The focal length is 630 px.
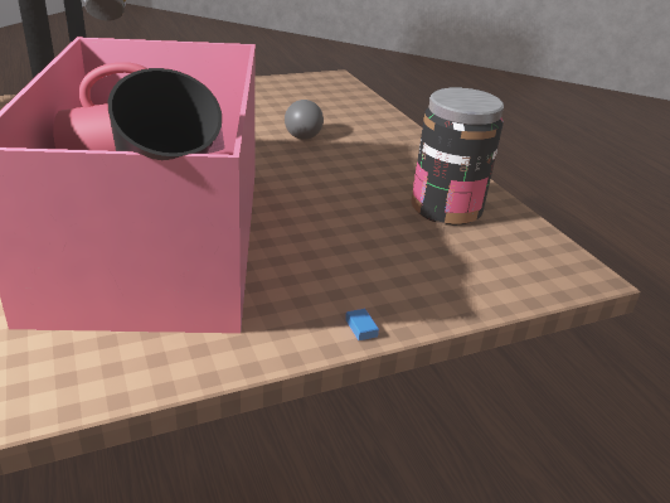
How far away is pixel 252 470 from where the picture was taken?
1291 mm

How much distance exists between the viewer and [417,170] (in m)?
0.734

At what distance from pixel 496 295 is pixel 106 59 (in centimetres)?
50.0

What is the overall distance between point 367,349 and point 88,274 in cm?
24.2

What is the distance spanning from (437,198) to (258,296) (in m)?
0.245

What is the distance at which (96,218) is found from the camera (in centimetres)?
48.1

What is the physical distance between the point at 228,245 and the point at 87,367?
152mm

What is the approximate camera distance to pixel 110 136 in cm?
57.4

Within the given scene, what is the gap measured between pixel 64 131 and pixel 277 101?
0.508m

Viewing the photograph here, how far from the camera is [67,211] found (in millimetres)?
476

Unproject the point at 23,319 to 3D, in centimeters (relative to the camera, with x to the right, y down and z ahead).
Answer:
(-26.7, 5.8, 53.1)

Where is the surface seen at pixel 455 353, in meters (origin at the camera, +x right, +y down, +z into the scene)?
(0.110, 0.094, 0.588)

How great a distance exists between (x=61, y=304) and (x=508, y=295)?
416 millimetres

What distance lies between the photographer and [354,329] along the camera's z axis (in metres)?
0.562

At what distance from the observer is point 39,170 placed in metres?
0.456

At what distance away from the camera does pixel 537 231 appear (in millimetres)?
740

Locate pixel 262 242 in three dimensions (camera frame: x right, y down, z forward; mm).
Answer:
(-78, -10, 678)

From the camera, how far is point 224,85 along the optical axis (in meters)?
0.729
